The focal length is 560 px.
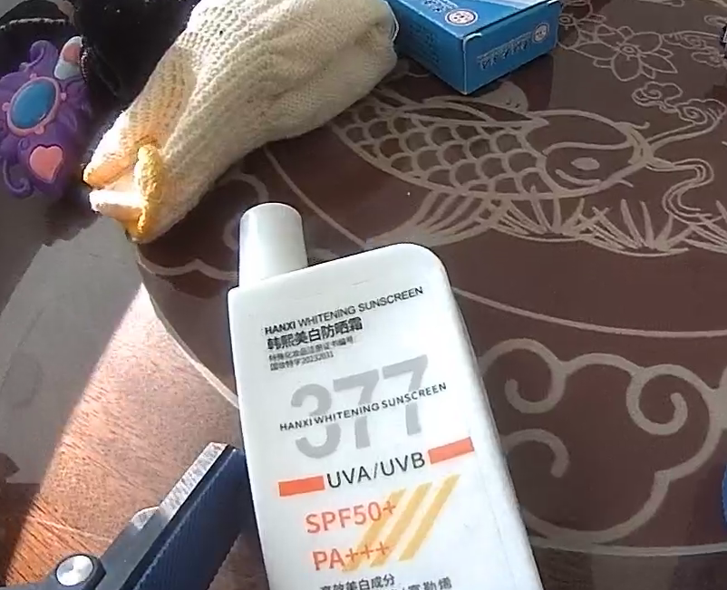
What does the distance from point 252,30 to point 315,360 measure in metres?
0.087

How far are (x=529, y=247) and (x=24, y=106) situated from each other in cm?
17.4

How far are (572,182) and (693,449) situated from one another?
77 millimetres

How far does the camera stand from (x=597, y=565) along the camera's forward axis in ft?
0.315

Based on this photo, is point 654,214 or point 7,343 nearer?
point 654,214

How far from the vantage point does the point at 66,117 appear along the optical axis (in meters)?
0.168

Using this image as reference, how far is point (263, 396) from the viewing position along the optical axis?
0.109m

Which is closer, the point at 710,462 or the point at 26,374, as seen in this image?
the point at 710,462

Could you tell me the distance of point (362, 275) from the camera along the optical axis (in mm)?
116

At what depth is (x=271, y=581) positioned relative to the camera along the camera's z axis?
0.093 metres

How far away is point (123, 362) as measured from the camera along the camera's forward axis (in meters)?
0.141

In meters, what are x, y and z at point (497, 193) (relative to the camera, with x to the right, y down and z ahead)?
(0.035, -0.027, 0.143)

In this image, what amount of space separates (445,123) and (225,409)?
0.328 feet

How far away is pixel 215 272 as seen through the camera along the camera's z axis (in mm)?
148

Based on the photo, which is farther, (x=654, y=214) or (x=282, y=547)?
(x=654, y=214)

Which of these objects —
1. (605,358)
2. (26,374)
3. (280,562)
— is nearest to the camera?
(280,562)

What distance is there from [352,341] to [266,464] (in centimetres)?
3.0

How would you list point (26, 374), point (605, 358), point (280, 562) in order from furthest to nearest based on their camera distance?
point (26, 374) → point (605, 358) → point (280, 562)

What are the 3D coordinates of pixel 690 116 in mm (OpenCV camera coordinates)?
(98, -56, 144)

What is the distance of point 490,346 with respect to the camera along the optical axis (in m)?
0.123

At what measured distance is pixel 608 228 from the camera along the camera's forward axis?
0.131m

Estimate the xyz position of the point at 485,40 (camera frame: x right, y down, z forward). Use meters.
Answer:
(0.032, -0.072, 0.144)

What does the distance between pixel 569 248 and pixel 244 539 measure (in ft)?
0.339
